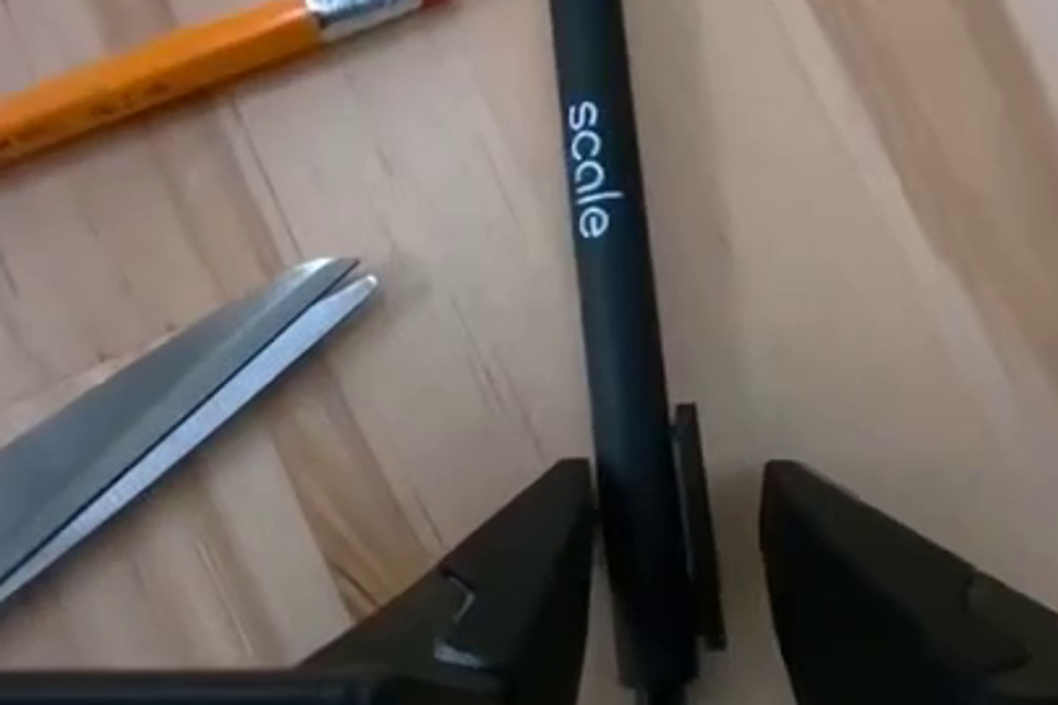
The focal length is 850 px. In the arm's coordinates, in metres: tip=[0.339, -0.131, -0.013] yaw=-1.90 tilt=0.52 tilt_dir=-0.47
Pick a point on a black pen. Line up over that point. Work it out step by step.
Black pen: pixel (607, 275)
Where the gripper would land: (692, 507)
Error right in the picture ≈ -0.012 m
Error up in the picture ≈ 0.028 m
Picture right, in the arm's axes = (cos(yaw), sin(yaw)) = (cos(-1.90), sin(-1.90)) = (-0.323, -0.946)
Picture up, in the arm's axes = (-sin(yaw), cos(yaw)) = (0.946, -0.323)
Move = error right × picture right + error up × picture up = -0.012 × (-0.323, -0.946) + 0.028 × (0.946, -0.323) = (0.030, 0.002) m
New position = tip + move = (0.339, -0.131) + (0.030, 0.002) = (0.369, -0.129) m
Distance to move = √(0.030² + 0.002²) = 0.030 m
Lined up already (within 0.02 m)? 0.030 ≥ 0.02, so no
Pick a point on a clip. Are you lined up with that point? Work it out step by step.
Clip: pixel (696, 531)
Where the gripper would land: (692, 507)
Error right in the picture ≈ 0.000 m
Error up in the picture ≈ -0.003 m
Picture right, in the arm's axes = (cos(yaw), sin(yaw)) = (cos(-1.90), sin(-1.90)) = (-0.323, -0.946)
Picture up, in the arm's axes = (-sin(yaw), cos(yaw)) = (0.946, -0.323)
Move = error right × picture right + error up × picture up = 0.000 × (-0.323, -0.946) + (-0.003) × (0.946, -0.323) = (-0.003, 0.001) m
New position = tip + move = (0.339, -0.131) + (-0.003, 0.001) = (0.336, -0.130) m
Distance to move = √((-0.003)² + 0.001²) = 0.003 m
Lined up (within 0.02 m)? 0.003 < 0.02, so yes
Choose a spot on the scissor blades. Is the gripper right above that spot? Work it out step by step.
Scissor blades: pixel (84, 458)
Where the gripper would land: (692, 507)
Error right in the picture ≈ -0.073 m
Error up in the picture ≈ 0.006 m
Picture right, in the arm's axes = (cos(yaw), sin(yaw)) = (cos(-1.90), sin(-1.90)) = (-0.323, -0.946)
Picture up, in the arm's axes = (-sin(yaw), cos(yaw)) = (0.946, -0.323)
Move = error right × picture right + error up × picture up = -0.073 × (-0.323, -0.946) + 0.006 × (0.946, -0.323) = (0.029, 0.067) m
New position = tip + move = (0.339, -0.131) + (0.029, 0.067) = (0.368, -0.064) m
Distance to move = √(0.029² + 0.067²) = 0.073 m
Lined up (within 0.02 m)? 0.073 ≥ 0.02, so no
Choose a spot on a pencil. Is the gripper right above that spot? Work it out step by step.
Pencil: pixel (116, 77)
Where the gripper would land: (692, 507)
Error right in the picture ≈ -0.072 m
Error up in the picture ≈ 0.052 m
Picture right, in the arm's axes = (cos(yaw), sin(yaw)) = (cos(-1.90), sin(-1.90)) = (-0.323, -0.946)
Picture up, in the arm's axes = (-sin(yaw), cos(yaw)) = (0.946, -0.323)
Move = error right × picture right + error up × picture up = -0.072 × (-0.323, -0.946) + 0.052 × (0.946, -0.323) = (0.072, 0.051) m
New position = tip + move = (0.339, -0.131) + (0.072, 0.051) = (0.411, -0.080) m
Distance to move = √(0.072² + 0.051²) = 0.088 m
Lined up (within 0.02 m)? 0.088 ≥ 0.02, so no
